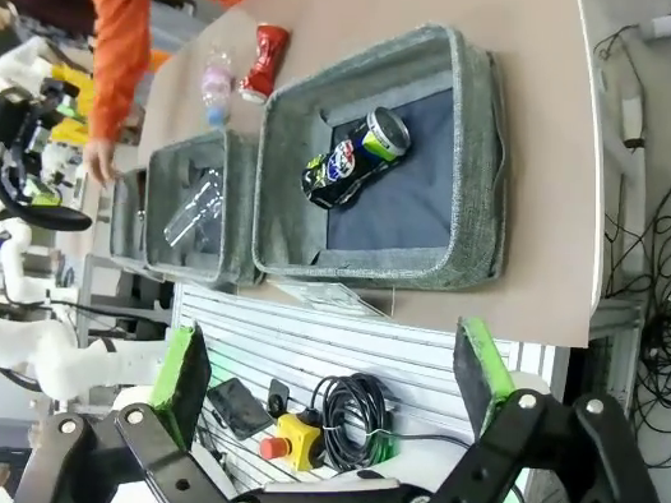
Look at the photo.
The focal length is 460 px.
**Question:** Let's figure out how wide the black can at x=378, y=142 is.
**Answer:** 5 centimetres

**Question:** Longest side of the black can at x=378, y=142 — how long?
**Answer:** 14 centimetres

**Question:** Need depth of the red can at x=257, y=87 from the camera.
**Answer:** 72 centimetres

